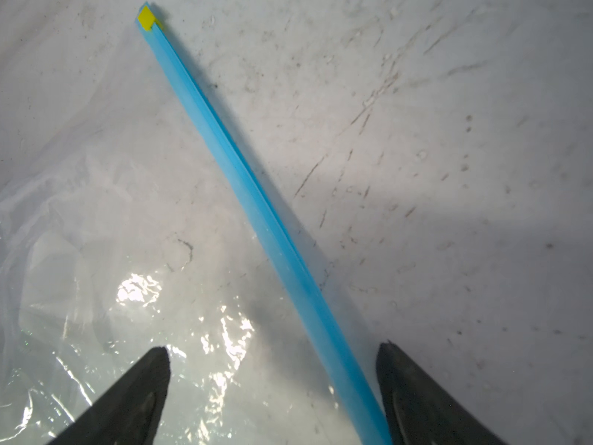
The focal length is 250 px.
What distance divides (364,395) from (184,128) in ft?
0.492

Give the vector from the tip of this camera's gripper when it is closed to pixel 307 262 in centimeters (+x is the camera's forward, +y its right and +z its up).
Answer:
(1.9, 1.6, 3.1)

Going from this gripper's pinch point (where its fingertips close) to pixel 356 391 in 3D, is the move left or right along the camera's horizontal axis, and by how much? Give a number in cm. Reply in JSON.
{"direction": "right", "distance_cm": 3.5}

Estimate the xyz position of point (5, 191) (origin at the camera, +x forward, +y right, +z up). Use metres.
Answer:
(0.198, -0.265, 0.026)

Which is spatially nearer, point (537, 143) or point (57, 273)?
point (537, 143)

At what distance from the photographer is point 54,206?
173 mm

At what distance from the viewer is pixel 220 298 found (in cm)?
12.7

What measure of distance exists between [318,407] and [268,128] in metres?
0.121

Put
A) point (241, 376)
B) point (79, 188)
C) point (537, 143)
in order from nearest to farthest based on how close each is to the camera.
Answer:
point (537, 143) < point (241, 376) < point (79, 188)

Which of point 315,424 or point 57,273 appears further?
point 57,273

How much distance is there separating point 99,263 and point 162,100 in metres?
0.109

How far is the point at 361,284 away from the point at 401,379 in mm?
33

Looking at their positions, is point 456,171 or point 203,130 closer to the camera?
point 456,171

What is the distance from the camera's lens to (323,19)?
0.376 ft

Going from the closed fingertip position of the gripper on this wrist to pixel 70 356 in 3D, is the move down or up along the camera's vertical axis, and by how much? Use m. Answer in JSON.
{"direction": "down", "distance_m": 0.040}

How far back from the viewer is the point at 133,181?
0.147m

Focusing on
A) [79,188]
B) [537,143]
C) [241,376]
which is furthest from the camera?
[79,188]

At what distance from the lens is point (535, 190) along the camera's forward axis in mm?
92

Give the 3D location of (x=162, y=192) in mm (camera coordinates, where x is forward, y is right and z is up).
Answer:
(140, -80, 17)

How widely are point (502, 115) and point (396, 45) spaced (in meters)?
0.046

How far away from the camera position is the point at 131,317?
0.476ft

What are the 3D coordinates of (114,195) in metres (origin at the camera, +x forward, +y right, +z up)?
(0.152, -0.121, 0.017)

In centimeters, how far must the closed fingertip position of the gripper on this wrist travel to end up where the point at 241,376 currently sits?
3.9

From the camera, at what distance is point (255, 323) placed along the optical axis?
0.121 meters

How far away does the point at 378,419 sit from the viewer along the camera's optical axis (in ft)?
0.337

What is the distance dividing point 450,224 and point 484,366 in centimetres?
4.6

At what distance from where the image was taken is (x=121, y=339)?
0.482 feet
